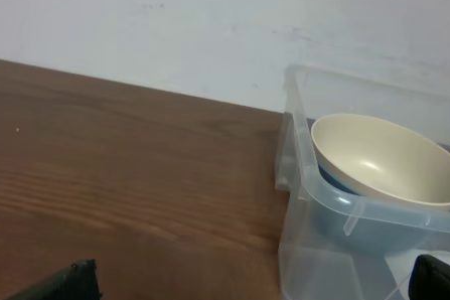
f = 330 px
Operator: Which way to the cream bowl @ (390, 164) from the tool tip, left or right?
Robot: right
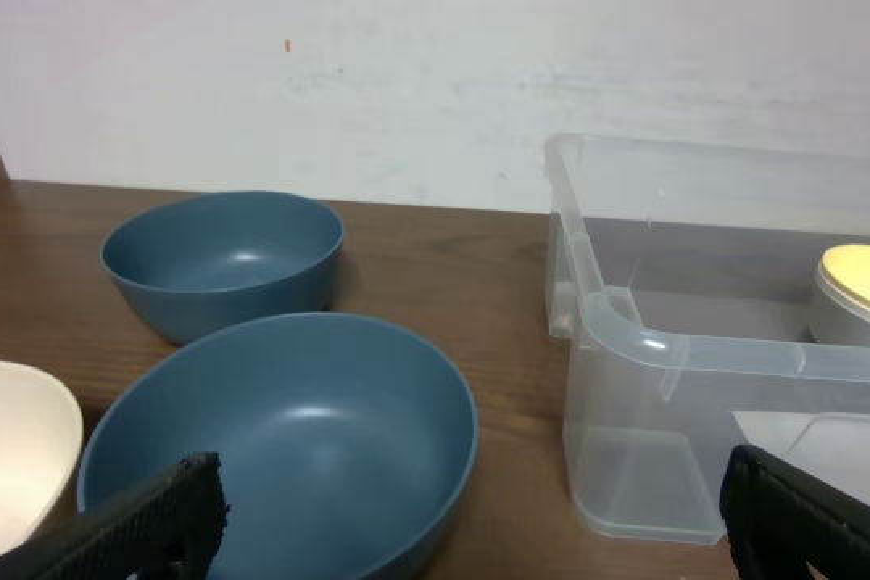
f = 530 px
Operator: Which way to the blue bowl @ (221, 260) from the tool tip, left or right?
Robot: left
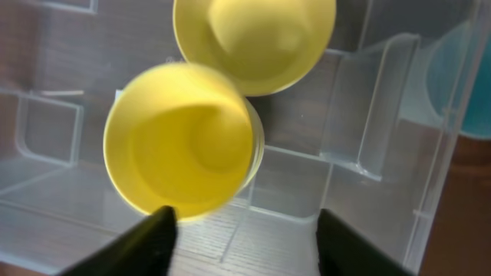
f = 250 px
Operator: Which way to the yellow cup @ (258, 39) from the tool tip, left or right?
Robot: right
